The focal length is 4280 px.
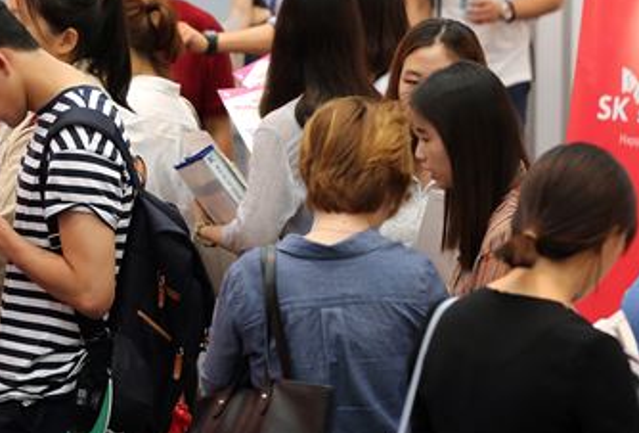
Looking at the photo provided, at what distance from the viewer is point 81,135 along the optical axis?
8.26 metres

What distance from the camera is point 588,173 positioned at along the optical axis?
6677 mm

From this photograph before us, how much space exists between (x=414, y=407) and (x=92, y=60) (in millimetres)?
2652

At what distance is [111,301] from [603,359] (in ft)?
6.82

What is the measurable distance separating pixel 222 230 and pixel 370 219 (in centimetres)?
231

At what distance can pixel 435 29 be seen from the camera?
10167mm

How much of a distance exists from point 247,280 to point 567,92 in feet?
30.9

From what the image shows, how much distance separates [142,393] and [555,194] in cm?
213

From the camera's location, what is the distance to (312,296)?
25.6 feet

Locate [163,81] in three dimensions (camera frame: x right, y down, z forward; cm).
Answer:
(-41, -36, 1133)

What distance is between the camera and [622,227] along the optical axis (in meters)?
6.75

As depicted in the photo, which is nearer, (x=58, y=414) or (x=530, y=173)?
(x=530, y=173)

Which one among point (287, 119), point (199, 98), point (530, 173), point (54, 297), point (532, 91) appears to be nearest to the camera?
point (530, 173)

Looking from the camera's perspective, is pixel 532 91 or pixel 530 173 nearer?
pixel 530 173

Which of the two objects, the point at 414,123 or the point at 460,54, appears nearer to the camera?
the point at 414,123

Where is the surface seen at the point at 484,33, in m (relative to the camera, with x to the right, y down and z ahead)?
(0.61, -0.68, 15.88)

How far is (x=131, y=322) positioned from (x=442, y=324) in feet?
5.87

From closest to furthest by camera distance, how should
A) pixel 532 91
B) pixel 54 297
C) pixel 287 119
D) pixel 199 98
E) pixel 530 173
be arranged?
pixel 530 173 → pixel 54 297 → pixel 287 119 → pixel 199 98 → pixel 532 91

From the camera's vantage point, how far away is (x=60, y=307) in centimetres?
840

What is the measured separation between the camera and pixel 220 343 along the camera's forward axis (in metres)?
7.92

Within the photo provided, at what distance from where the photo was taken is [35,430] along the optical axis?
8373mm

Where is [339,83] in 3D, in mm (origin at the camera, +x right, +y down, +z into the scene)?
(48, -316, 10168)

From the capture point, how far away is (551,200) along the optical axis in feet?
21.9
